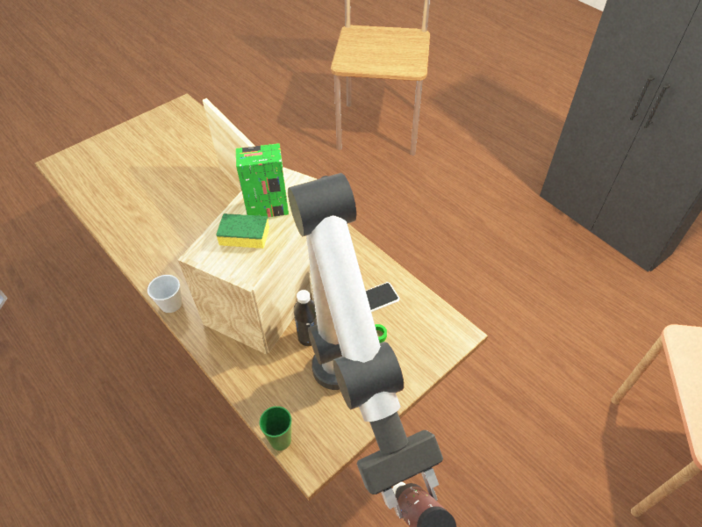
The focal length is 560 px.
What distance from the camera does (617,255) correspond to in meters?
2.416

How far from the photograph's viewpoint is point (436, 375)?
1382mm

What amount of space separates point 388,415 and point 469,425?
1104mm

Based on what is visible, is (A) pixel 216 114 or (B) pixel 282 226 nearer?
(B) pixel 282 226

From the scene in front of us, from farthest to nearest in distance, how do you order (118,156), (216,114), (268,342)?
(118,156) → (216,114) → (268,342)

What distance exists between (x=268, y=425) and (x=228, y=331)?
11.58 inches

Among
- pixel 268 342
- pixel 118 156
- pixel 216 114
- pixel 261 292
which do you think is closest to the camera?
pixel 261 292

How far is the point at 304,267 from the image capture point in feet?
4.727

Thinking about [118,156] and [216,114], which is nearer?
[216,114]

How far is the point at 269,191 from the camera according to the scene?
1294 millimetres

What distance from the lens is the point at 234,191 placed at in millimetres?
1811

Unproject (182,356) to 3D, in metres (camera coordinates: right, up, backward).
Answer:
(-0.644, -0.353, -2.124)

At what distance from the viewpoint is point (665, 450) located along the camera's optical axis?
6.148 feet

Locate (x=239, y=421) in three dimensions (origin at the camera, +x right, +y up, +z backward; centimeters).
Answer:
(-39.0, -55.3, -195.6)

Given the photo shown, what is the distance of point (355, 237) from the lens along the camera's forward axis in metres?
1.676

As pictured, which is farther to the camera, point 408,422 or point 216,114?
point 408,422

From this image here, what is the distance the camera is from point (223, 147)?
1.734 metres

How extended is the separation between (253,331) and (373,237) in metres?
1.218

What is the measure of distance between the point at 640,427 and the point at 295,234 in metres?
1.431

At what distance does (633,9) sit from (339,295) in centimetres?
162.0

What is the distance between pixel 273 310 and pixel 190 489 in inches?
32.96

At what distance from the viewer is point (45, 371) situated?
208.7cm

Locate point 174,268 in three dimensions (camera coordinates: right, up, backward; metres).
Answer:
(-0.511, -0.014, -1.609)
